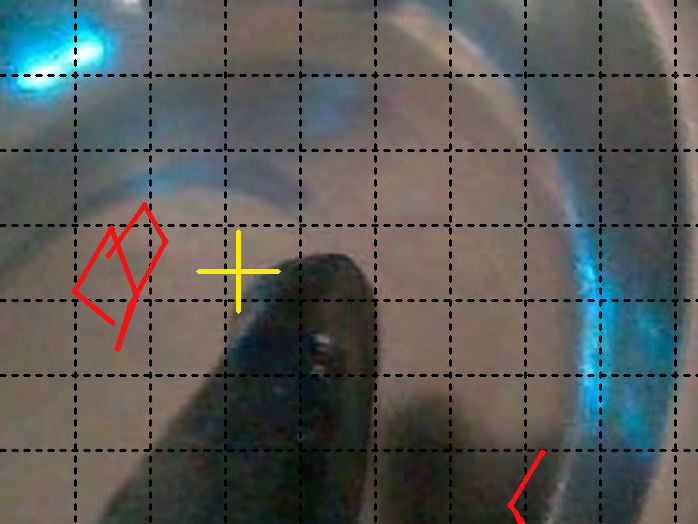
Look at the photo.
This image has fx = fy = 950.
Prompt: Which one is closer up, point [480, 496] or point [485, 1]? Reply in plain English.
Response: When point [480, 496] and point [485, 1] are compared by distance to the camera, the closer is point [480, 496].

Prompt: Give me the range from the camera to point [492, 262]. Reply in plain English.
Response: The depth of point [492, 262] is 11.8 centimeters.

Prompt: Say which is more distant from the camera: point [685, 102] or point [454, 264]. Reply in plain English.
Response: Of point [685, 102] and point [454, 264], the one sitting further away is point [454, 264].

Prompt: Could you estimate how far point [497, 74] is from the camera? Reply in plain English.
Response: The range from the camera to point [497, 74] is 12.5 centimeters.

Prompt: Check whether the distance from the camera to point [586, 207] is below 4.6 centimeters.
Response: No

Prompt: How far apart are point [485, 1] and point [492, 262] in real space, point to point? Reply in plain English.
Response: distance from point [485, 1] to point [492, 262] is roughly 3.4 centimeters

